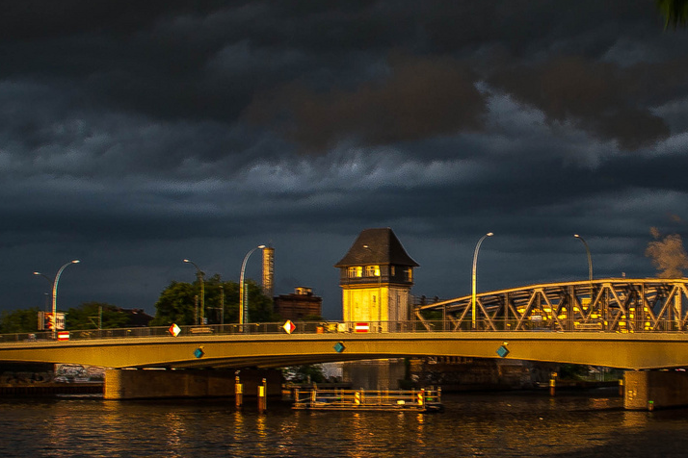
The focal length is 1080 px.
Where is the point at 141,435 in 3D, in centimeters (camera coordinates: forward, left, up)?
(5863, 1044, -1086)

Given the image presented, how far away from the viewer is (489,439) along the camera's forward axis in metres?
54.6

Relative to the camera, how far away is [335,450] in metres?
48.3

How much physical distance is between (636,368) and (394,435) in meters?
25.7

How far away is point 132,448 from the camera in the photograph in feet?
163

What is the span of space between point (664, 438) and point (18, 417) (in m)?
45.2

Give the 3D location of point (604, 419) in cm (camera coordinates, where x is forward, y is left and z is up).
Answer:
(7270, -1795, -1324)

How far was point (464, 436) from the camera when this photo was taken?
57.0 m

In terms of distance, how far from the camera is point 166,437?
57398 millimetres

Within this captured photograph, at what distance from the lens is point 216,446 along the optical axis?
167ft

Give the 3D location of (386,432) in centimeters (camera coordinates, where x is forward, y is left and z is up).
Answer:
(6158, -249, -1161)

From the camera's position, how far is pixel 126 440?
5504 centimetres

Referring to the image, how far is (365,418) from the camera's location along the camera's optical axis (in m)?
78.8

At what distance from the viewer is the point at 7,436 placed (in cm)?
5772
